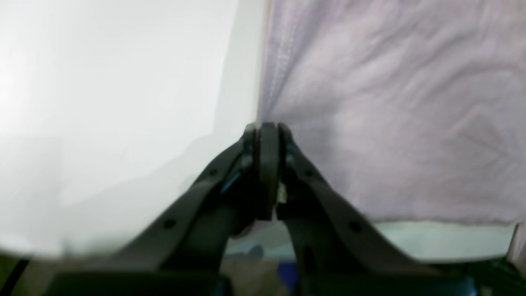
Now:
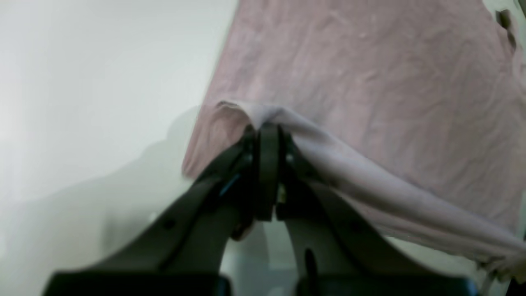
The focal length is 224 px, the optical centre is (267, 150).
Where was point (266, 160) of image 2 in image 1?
moved
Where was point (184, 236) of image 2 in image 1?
on the gripper
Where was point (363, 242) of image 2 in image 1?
on the gripper
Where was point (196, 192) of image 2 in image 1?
on the gripper
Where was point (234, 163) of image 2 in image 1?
on the gripper
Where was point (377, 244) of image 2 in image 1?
on the gripper
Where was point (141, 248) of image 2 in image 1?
on the gripper
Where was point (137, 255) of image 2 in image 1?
on the gripper
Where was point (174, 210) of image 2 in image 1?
on the gripper
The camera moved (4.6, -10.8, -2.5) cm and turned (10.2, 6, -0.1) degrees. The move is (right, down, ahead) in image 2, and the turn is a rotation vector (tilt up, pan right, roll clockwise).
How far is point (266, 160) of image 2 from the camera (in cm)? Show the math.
In image 1: it moved, so can't triangulate
Depth: about 9.4 cm
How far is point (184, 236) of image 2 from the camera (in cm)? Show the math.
In image 1: it moves with the camera, so can't triangulate
Depth: about 5.9 cm
